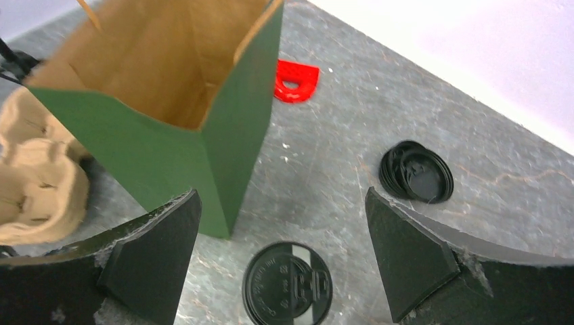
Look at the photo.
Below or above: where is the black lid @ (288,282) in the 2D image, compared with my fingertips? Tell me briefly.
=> The black lid @ (288,282) appears below the fingertips in the 2D image.
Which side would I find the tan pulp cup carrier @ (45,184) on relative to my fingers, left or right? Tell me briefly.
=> That's left.
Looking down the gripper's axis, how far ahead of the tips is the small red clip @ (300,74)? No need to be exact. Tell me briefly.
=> Approximately 0.39 m.
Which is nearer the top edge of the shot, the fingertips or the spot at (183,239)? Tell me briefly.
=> The fingertips are nearer the top of the shot than the spot at (183,239).
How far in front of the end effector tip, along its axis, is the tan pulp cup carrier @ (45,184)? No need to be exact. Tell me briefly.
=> I'd say 0.13 m.
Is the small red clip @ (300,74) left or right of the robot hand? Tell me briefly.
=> Right for the small red clip @ (300,74).
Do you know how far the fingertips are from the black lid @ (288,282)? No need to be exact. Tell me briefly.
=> It measures 0.16 m.
